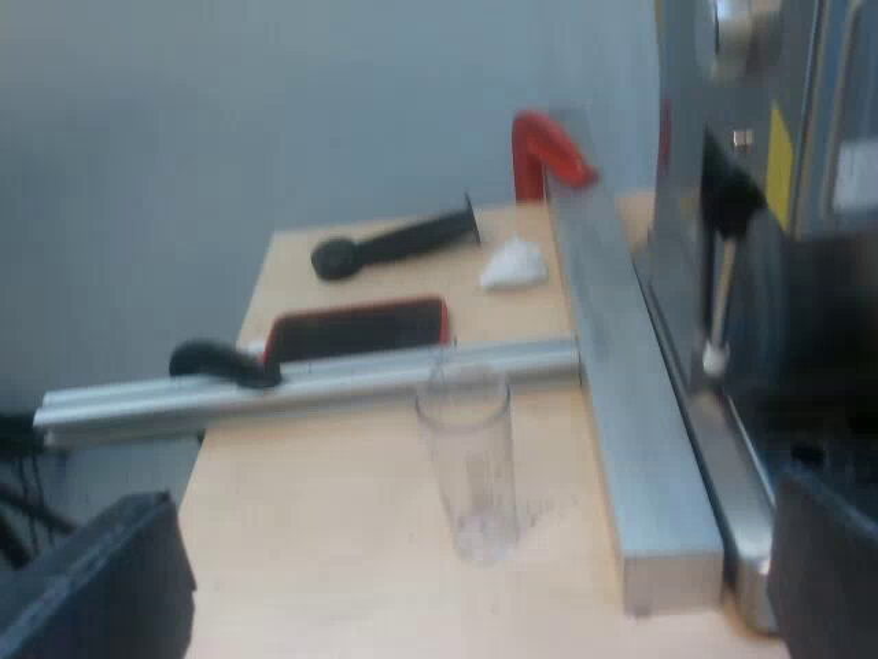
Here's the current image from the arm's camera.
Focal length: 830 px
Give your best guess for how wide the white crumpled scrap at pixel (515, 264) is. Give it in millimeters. about 50 mm
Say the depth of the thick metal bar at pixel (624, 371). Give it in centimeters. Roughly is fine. about 53 cm
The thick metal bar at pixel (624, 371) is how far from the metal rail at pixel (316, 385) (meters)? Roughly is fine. about 0.22 m
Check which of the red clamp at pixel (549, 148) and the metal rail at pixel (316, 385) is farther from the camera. the red clamp
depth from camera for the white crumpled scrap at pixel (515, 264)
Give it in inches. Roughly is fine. about 28 in
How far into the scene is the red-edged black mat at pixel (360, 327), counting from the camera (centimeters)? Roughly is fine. about 67 cm
